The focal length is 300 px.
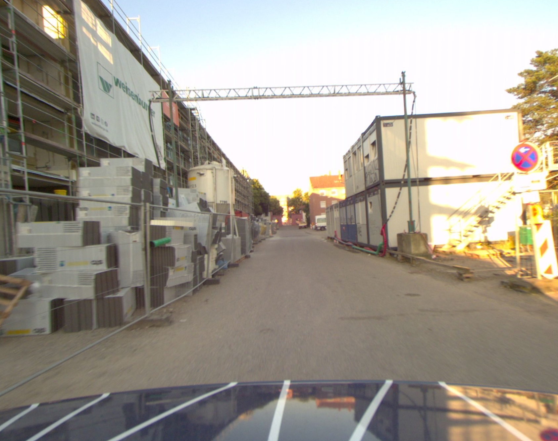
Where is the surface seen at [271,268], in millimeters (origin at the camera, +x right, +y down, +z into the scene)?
(-248, 1900, 11777)

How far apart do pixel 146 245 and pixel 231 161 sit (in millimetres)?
48929

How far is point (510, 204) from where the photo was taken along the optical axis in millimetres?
11346

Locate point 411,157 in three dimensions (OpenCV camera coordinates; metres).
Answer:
(5.49, -2.58, 12.34)

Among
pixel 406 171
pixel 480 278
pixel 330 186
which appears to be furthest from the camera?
pixel 330 186

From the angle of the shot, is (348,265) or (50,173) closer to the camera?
(348,265)

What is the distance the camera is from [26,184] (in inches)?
486

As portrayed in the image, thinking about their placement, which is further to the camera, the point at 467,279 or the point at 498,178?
the point at 498,178

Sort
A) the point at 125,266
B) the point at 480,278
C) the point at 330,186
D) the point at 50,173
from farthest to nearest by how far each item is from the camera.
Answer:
the point at 330,186 > the point at 50,173 > the point at 480,278 > the point at 125,266

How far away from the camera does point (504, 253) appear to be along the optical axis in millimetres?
10053

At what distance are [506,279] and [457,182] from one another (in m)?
6.11

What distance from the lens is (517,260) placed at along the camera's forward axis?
9426mm

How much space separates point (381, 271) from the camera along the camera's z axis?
10048 mm

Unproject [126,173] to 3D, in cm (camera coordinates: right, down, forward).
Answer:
(-347, -107, 709)

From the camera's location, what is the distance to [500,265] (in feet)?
29.6

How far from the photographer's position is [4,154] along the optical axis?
10541 millimetres

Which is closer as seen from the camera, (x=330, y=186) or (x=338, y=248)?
(x=338, y=248)

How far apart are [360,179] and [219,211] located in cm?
755

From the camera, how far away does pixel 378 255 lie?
13.1m

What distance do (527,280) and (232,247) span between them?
904cm

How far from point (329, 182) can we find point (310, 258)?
61360 millimetres

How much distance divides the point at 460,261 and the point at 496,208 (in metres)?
3.44

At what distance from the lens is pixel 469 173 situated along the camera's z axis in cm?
1232
